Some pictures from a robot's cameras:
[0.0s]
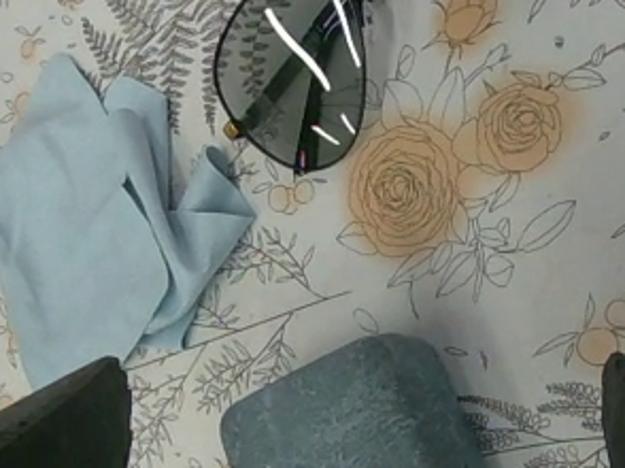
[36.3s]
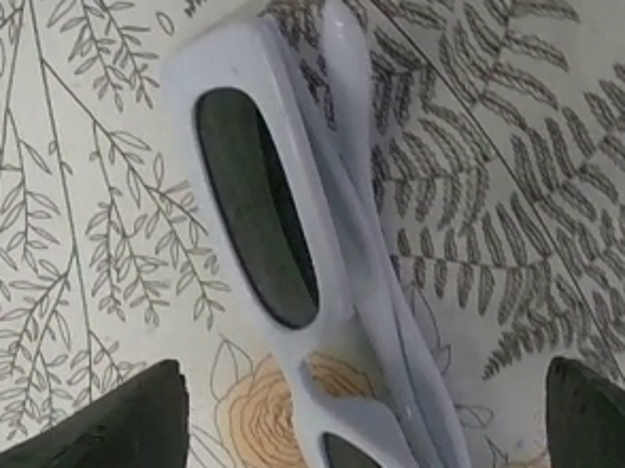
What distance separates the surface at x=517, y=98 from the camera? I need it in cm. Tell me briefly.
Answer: The surface at x=517, y=98 sits 17.4 centimetres from the camera.
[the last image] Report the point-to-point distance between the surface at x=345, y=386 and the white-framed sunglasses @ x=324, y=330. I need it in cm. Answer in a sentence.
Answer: distance from the surface at x=345, y=386 to the white-framed sunglasses @ x=324, y=330 is roughly 2.1 centimetres
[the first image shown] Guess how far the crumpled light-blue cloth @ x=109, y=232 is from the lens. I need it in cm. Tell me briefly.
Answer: The depth of the crumpled light-blue cloth @ x=109, y=232 is 32.2 centimetres.
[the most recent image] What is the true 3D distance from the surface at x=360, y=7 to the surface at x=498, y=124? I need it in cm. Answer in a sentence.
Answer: As the crow flies, the surface at x=360, y=7 to the surface at x=498, y=124 is 3.8 centimetres.
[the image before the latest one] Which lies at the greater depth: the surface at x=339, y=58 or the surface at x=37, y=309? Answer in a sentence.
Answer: Between the surface at x=37, y=309 and the surface at x=339, y=58, the one that lies farther from the camera is the surface at x=37, y=309.
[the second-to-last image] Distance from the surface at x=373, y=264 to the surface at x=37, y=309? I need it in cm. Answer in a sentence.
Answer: The 3D distance between the surface at x=37, y=309 and the surface at x=373, y=264 comes to 15.2 centimetres.
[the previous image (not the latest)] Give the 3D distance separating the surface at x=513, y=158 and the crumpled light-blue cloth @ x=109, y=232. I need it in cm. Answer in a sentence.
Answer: The Euclidean distance from the surface at x=513, y=158 to the crumpled light-blue cloth @ x=109, y=232 measures 15.9 centimetres.
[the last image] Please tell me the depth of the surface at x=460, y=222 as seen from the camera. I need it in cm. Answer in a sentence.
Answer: The z-distance from the camera to the surface at x=460, y=222 is 18.2 centimetres.
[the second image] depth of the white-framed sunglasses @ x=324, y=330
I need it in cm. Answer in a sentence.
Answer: Along the camera's viewing axis, the white-framed sunglasses @ x=324, y=330 are 16.9 centimetres out.
